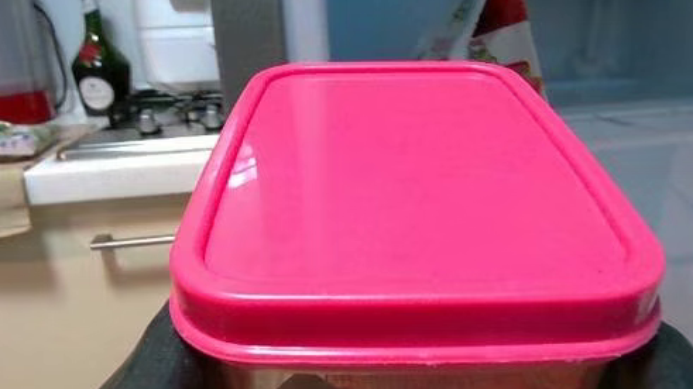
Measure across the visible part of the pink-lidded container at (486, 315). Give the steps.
Actual size ~ 5.9 cm
Endpoints: (172, 315), (658, 315)
Size in the image = 658 - 172 = 486 px
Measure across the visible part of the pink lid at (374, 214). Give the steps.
Actual size ~ 6.1 cm
Endpoints: (183, 218), (634, 210)
Size in the image = sqrt((634 - 183)**2 + (218 - 210)**2) = 451 px
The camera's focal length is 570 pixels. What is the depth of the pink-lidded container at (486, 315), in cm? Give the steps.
Distance = focal length * actual size / size in the image = 570 * 5.9 / 486 = 6.9 cm
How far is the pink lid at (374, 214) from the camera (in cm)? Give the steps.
Distance = focal length * actual size / size in the image = 570 * 6.1 / 451 = 7.7 cm
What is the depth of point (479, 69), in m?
0.132
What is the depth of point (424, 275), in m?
0.066
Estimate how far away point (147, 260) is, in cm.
64.4
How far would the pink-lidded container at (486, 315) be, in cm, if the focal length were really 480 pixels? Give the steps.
Distance = focal length * actual size / size in the image = 480 * 5.9 / 486 = 5.8 cm
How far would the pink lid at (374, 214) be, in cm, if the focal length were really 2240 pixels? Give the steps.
Distance = focal length * actual size / size in the image = 2240 * 6.1 / 451 = 30.3 cm
